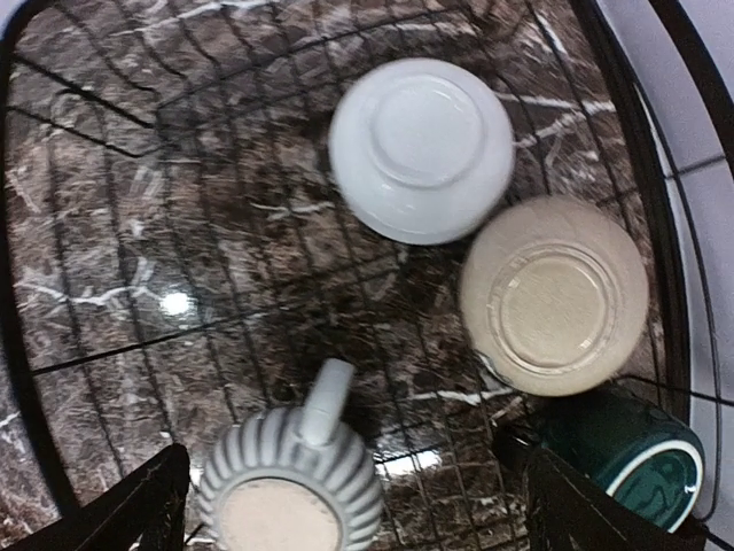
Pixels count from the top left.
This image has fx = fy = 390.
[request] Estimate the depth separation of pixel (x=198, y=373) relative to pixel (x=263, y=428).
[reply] 0.090 meters
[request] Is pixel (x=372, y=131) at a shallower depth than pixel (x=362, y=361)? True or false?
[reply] true
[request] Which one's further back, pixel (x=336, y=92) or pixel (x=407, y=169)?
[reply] pixel (x=336, y=92)
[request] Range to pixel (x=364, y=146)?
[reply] 0.186 meters
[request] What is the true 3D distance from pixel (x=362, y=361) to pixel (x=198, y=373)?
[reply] 0.121 meters
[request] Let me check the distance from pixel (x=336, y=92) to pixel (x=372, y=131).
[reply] 0.103 meters
